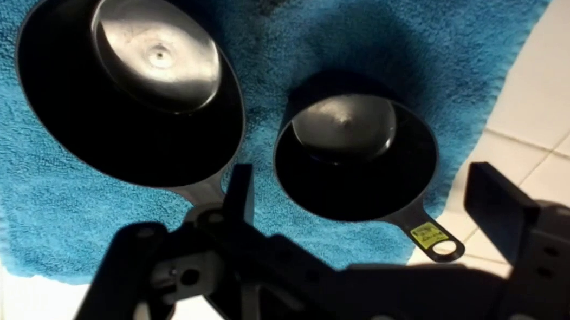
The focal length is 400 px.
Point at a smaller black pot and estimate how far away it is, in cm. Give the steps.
Pixel: (367, 188)
Endpoints: (358, 221), (403, 106)
Apparent size = √((403 - 358)² + (221 - 106)²) = 123 px
Actual size ≈ 6.9 cm
Distance = focal length × actual size / apparent size = 400 × 6.9 / 123 = 22.4 cm
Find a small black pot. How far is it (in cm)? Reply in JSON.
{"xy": [160, 148], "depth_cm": 20.6}
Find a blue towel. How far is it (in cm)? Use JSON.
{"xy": [407, 6], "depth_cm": 19.2}
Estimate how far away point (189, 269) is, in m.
0.11
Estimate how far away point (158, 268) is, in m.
0.10
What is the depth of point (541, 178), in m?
0.28
